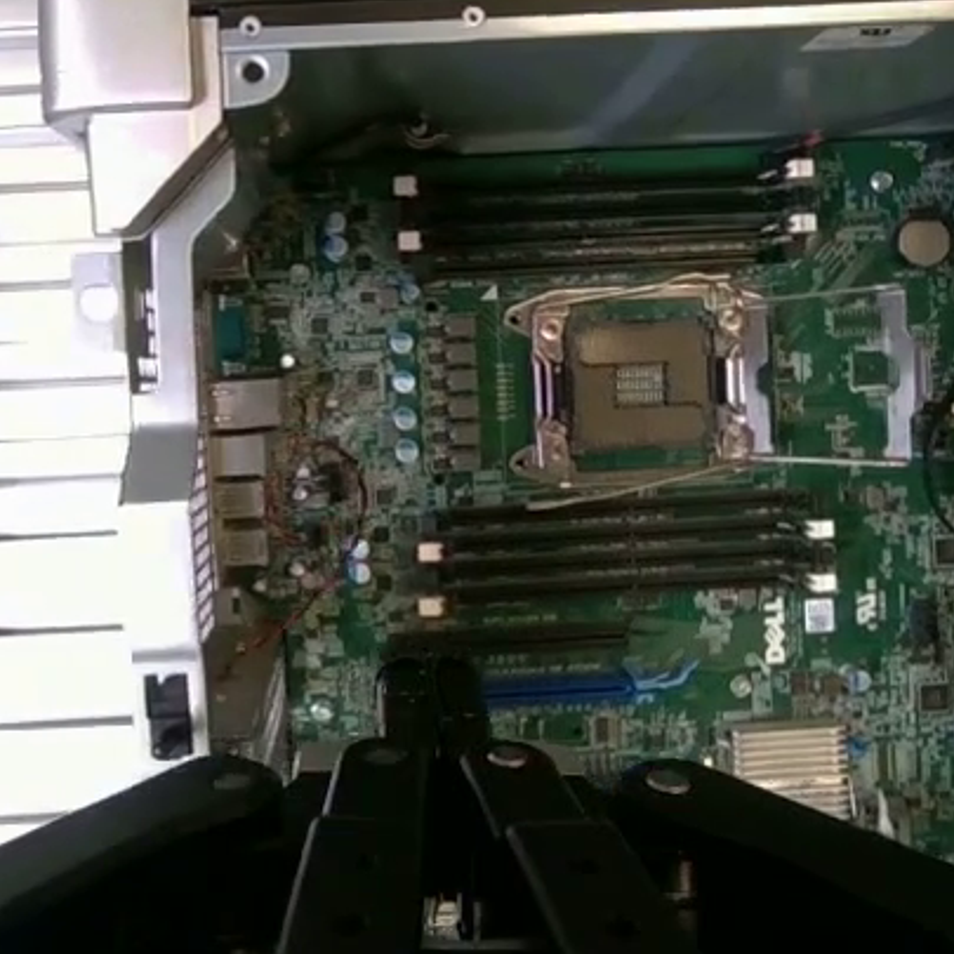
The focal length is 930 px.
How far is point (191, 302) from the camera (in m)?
0.224
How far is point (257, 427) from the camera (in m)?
0.333
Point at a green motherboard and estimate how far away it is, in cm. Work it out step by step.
Location: (512, 345)
Opposite edges: (263, 529), (927, 508)
Span in pixels = sqrt((927 - 263)**2 + (529 - 508)**2) = 664 px
Real span ~ 25.9 cm
Distance = focal length * real span / span in pixels = 930 * 25.9 / 664 = 36.3 cm
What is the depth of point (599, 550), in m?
0.358
